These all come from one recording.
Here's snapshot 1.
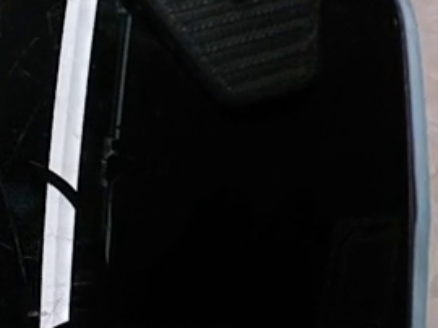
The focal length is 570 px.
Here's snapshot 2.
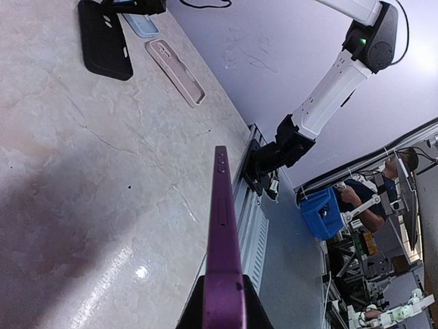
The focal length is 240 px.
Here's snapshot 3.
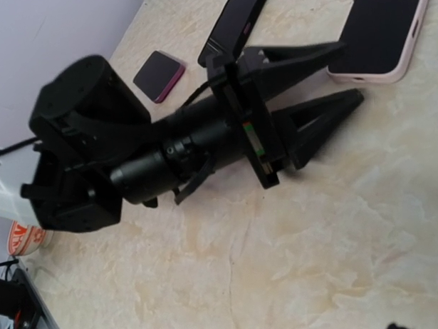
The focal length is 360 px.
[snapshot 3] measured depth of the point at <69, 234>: 57 cm
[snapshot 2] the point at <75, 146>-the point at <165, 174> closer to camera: the point at <75, 146>
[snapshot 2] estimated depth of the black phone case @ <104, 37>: 28 cm
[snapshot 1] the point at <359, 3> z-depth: 9 cm
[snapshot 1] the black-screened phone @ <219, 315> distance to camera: 8 cm
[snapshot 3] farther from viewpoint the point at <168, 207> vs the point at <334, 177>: the point at <168, 207>
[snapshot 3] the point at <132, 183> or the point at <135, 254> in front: the point at <132, 183>
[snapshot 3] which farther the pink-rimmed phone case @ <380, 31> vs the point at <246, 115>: the pink-rimmed phone case @ <380, 31>
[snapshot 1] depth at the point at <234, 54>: 8 cm
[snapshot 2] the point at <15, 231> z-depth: 12 cm
